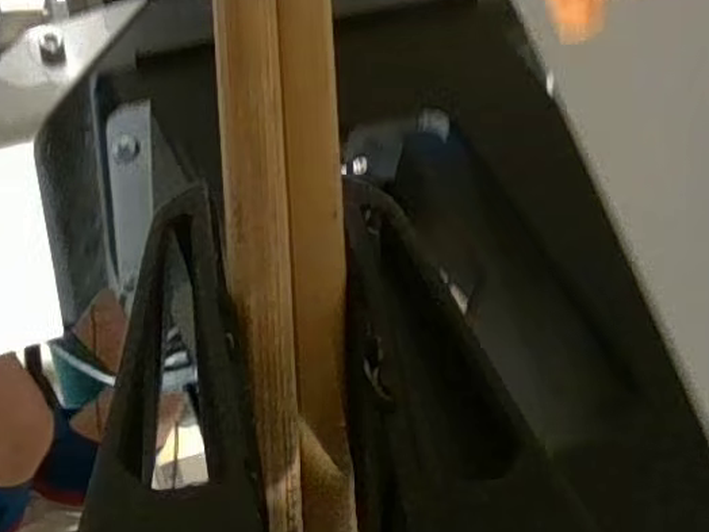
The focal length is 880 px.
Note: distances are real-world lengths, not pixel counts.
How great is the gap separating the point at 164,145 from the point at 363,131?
0.244ft

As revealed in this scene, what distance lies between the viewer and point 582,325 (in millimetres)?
296

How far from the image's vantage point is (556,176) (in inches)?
12.67

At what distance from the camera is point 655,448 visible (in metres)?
0.270

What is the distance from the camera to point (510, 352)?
0.320 metres

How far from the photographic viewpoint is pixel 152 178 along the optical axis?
0.345 meters

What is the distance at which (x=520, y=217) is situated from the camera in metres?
0.315

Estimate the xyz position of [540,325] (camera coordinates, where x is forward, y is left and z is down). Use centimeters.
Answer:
(31.0, -6.0, 2.0)

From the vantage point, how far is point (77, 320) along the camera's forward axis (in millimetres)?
396

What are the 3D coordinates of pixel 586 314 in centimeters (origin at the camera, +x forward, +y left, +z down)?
(29.5, -7.1, 1.5)

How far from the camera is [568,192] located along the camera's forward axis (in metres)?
0.318

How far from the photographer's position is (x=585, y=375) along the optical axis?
0.295 metres

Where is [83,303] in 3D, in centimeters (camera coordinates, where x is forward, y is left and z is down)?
(38.9, 12.5, 1.8)
